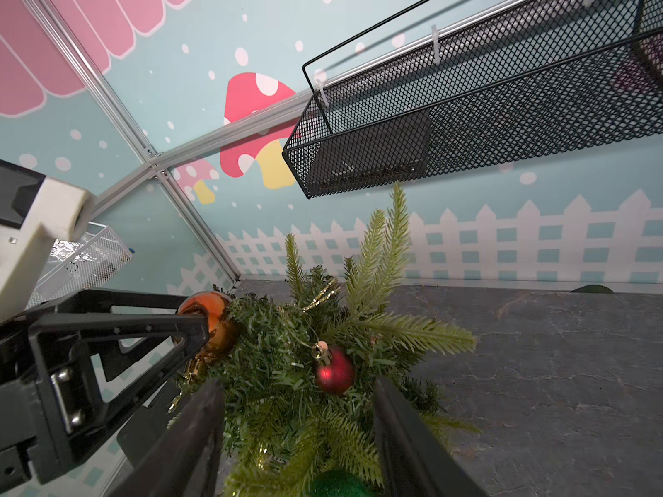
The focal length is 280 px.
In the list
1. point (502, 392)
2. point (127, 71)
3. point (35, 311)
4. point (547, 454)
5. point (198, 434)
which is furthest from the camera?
point (127, 71)

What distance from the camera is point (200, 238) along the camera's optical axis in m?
0.864

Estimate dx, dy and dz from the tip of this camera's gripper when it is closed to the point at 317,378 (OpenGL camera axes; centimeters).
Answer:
(0.0, -3.0, -8.6)

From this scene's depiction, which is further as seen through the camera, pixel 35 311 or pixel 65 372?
pixel 35 311

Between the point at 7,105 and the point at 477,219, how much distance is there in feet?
3.125

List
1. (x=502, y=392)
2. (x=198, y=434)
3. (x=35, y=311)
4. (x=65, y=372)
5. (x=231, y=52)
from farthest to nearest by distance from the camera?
(x=231, y=52), (x=502, y=392), (x=35, y=311), (x=65, y=372), (x=198, y=434)

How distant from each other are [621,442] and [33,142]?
1.078 metres

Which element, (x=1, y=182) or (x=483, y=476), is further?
(x=483, y=476)

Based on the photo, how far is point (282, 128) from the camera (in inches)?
22.14

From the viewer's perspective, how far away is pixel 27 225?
0.137m

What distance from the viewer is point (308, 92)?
46.3 centimetres

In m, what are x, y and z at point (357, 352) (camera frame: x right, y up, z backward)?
(0.017, -0.066, -0.196)

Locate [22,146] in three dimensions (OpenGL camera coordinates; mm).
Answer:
(-639, 197, -499)

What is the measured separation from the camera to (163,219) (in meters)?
0.762

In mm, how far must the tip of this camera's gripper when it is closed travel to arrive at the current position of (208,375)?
122

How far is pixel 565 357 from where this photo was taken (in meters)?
0.467

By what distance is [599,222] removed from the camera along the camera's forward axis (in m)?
0.493

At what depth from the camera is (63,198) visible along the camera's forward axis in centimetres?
14.6

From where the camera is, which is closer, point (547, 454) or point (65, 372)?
point (65, 372)

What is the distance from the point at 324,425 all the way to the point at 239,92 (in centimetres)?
56.9

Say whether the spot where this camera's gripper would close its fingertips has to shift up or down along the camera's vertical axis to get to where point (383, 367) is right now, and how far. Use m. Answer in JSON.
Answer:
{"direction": "down", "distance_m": 0.030}

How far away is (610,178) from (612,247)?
4.87 inches

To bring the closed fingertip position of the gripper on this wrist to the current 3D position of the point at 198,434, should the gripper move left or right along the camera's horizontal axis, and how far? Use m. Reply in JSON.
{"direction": "left", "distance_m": 0.025}

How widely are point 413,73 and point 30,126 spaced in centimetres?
75.8

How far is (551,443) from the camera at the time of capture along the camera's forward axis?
402 millimetres

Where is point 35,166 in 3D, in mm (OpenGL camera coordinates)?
(-628, 162, -518)

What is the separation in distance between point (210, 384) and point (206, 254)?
894 millimetres
